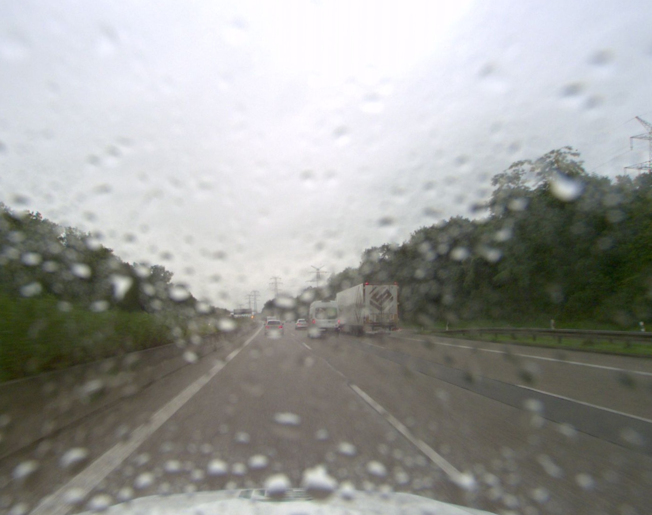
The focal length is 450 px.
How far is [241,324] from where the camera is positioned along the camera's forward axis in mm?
41424

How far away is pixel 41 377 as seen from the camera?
5.51m

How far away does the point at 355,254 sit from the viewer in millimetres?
32693

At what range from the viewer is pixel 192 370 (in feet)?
42.7

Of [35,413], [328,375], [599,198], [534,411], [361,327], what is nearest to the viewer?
[35,413]

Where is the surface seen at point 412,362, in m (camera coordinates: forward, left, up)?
(31.68, -5.79, -7.29)

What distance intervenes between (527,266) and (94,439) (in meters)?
45.9

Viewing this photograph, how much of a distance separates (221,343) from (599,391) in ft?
59.9

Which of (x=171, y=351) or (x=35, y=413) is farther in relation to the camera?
(x=171, y=351)

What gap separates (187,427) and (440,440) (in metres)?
3.40

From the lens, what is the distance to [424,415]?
701 centimetres

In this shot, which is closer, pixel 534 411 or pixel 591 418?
pixel 591 418

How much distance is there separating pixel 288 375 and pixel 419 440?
6.61 m

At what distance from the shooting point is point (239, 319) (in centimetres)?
4517

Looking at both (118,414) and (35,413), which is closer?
(35,413)

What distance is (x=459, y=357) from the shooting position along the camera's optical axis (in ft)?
54.7

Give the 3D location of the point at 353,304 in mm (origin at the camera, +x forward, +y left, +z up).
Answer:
(32348, -1729, -3392)

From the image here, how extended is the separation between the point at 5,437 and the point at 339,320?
27.4 m

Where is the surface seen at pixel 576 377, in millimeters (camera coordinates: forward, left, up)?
(11222, -5805, -2865)

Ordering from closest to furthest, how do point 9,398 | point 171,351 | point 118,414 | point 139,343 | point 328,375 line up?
point 9,398 < point 118,414 < point 139,343 < point 328,375 < point 171,351

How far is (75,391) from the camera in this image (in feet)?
20.8

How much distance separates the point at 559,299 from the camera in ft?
144

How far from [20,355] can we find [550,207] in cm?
4406
